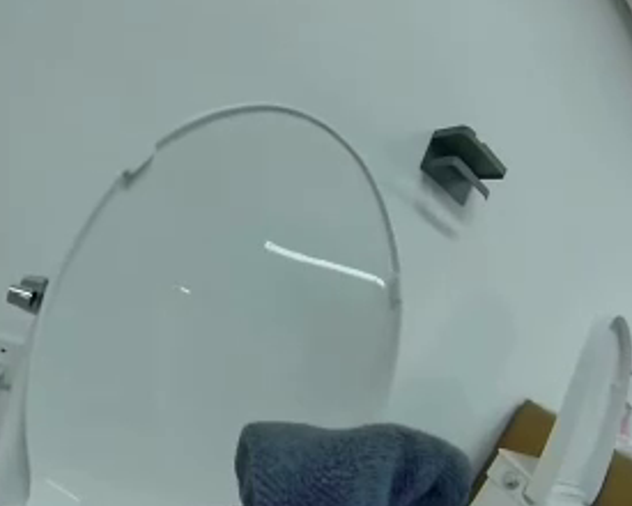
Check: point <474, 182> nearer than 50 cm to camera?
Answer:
No.
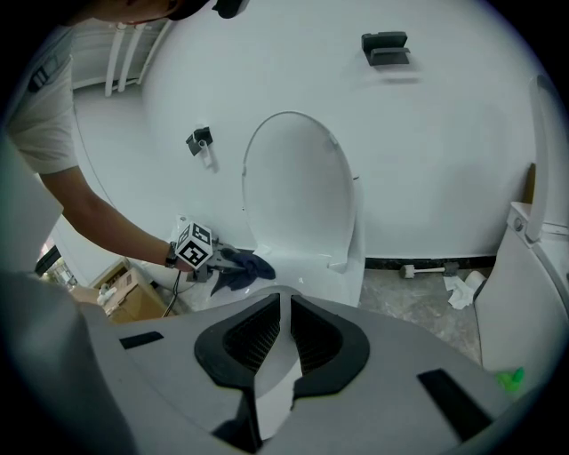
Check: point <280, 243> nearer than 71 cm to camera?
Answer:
Yes.
